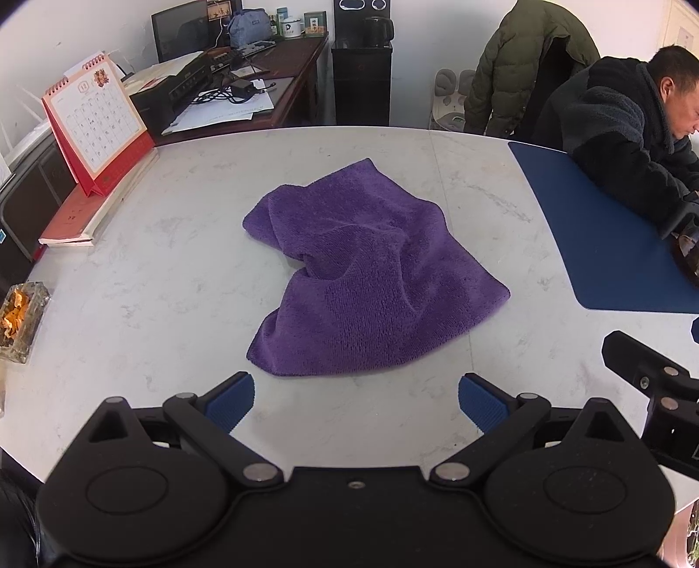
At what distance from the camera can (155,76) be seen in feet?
2.071

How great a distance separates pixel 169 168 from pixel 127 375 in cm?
43.2

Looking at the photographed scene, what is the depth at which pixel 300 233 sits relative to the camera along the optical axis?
34.6 centimetres

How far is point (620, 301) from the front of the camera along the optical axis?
1.132ft

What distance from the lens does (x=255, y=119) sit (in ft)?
2.228

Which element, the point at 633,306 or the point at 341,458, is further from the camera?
the point at 633,306

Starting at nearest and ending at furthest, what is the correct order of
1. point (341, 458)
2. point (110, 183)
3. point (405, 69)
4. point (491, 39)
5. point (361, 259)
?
1. point (341, 458)
2. point (361, 259)
3. point (110, 183)
4. point (491, 39)
5. point (405, 69)

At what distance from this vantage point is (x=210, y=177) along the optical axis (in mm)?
501

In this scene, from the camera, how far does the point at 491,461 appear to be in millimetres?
61

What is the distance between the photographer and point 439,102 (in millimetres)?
1723

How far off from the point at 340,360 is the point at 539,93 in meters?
1.163

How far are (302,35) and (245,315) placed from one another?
5.768 ft

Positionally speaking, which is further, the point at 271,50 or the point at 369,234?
the point at 271,50

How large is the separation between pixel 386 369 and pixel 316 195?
0.875 ft

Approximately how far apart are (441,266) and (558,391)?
195mm

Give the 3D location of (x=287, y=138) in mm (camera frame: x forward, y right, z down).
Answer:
(561, -132, -309)

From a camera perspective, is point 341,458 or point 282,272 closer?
point 341,458

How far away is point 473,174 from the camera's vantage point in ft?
1.595

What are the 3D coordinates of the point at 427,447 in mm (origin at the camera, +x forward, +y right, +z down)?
(268, 64, 134)

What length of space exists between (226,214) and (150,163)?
12.28 inches

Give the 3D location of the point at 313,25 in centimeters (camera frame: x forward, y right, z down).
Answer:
(128.0, -22.9, -147.6)

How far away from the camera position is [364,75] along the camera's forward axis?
4.746 feet

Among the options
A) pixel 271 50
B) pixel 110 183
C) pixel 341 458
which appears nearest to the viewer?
pixel 341 458
